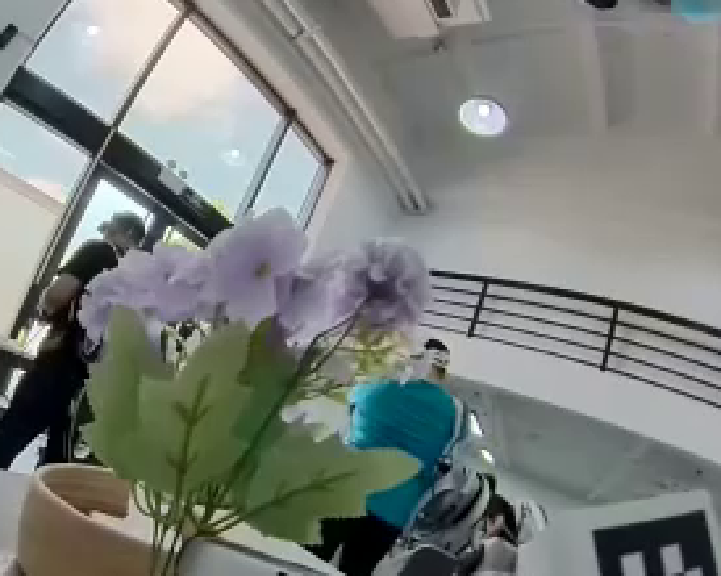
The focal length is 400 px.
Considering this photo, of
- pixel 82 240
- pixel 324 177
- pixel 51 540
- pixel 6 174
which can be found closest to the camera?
pixel 51 540

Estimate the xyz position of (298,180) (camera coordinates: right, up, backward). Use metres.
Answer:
(-0.737, 1.409, -5.384)

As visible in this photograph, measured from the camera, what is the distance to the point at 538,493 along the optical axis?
6489 mm

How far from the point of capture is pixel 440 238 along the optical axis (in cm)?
599.4

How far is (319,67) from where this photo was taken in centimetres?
462.4

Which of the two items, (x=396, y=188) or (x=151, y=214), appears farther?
(x=396, y=188)

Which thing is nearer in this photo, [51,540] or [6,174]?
[51,540]

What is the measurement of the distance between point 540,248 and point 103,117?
4.991 m

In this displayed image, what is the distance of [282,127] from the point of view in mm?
5011

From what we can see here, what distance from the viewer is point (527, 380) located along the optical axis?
15.383 ft

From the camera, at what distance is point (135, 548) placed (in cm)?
22.9

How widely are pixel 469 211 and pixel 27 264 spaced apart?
17.692 feet

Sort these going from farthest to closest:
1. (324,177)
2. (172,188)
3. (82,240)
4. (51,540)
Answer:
(324,177), (172,188), (82,240), (51,540)

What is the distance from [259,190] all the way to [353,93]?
1.596 m

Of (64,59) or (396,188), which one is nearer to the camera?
(64,59)

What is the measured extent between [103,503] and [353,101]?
209.78 inches

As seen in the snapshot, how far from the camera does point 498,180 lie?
237.71 inches

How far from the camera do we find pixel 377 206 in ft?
20.353

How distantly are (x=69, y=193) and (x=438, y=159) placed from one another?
522.1 cm

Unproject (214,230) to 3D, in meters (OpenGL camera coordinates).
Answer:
(-1.472, 0.663, -4.134)

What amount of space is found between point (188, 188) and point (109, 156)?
84.7 cm

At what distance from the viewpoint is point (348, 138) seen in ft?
18.141

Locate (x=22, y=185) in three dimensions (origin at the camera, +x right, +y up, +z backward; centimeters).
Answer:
(-252.9, 103.8, -250.5)
